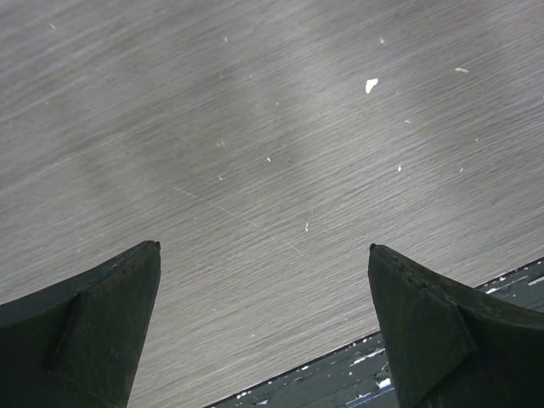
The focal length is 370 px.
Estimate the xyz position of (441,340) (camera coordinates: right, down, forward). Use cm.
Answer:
(4.0, 3.2, 8.6)

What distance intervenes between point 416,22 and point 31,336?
256 mm

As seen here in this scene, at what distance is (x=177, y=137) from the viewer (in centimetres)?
23.3

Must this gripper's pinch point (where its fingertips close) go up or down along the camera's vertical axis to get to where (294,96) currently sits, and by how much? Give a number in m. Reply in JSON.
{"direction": "up", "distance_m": 0.088}

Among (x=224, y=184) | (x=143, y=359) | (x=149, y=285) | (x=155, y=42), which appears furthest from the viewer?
(x=143, y=359)

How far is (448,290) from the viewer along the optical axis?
0.092 meters

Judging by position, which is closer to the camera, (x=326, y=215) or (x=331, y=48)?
(x=331, y=48)

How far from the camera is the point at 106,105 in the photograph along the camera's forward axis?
0.723 ft

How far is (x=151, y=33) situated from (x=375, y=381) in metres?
0.324

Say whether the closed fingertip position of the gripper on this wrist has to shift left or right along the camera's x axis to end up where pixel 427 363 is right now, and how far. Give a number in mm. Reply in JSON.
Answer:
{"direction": "right", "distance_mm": 44}

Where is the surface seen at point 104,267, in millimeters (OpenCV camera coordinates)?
(-52, 20, 114)

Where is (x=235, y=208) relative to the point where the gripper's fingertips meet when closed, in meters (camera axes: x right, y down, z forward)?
(-0.021, -0.016, 0.105)

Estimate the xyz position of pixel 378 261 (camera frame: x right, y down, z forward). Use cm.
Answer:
(3.9, 2.1, 13.3)

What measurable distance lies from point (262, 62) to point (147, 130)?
83 millimetres

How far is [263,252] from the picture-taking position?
268mm

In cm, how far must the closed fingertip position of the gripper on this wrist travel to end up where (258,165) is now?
10.8

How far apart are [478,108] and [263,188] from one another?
16.1 centimetres

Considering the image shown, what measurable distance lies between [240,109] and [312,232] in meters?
0.101

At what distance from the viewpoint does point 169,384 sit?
0.958 feet

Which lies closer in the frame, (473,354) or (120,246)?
(473,354)

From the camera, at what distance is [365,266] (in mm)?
285

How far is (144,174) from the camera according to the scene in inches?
9.32

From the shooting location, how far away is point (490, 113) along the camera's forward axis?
0.261 m

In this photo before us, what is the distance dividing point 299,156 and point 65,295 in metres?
0.183

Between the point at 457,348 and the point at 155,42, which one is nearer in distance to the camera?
the point at 457,348

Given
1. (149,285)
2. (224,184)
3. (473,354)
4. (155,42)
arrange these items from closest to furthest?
(473,354), (149,285), (155,42), (224,184)

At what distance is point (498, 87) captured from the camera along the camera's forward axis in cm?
25.5
